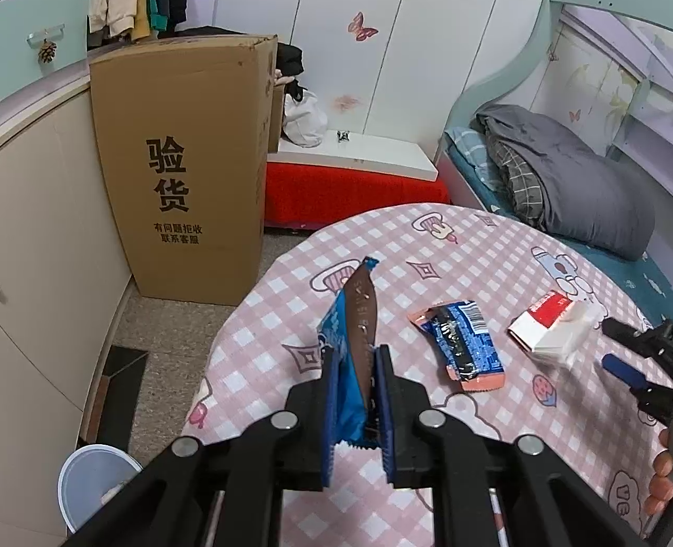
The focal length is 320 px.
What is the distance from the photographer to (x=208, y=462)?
2.50 inches

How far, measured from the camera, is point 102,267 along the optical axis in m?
0.77

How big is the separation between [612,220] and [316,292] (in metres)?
1.24

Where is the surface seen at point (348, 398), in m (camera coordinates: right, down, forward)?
(0.004, 0.040, 0.098)

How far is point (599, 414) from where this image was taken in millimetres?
194

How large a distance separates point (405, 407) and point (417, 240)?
256mm

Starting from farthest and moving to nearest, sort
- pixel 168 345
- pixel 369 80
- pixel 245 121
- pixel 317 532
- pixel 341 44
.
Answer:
pixel 369 80 → pixel 341 44 → pixel 168 345 → pixel 245 121 → pixel 317 532

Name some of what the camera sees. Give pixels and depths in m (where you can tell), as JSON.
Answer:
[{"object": "table", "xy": [482, 251], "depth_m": 0.327}, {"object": "blue wrapper", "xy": [342, 336], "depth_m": 0.120}, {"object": "white bin", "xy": [89, 475]}]

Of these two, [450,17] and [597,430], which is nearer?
[597,430]

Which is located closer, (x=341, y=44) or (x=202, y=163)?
(x=202, y=163)

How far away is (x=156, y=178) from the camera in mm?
708

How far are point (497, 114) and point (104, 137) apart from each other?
56.23 inches

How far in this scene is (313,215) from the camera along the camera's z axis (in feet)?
4.16

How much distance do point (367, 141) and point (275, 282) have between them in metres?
1.20

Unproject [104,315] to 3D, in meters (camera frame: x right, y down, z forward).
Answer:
(-0.714, 0.125, 0.796)

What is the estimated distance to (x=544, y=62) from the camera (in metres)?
1.05

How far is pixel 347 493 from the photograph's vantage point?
0.483 feet

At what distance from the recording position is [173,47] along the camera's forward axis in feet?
1.61
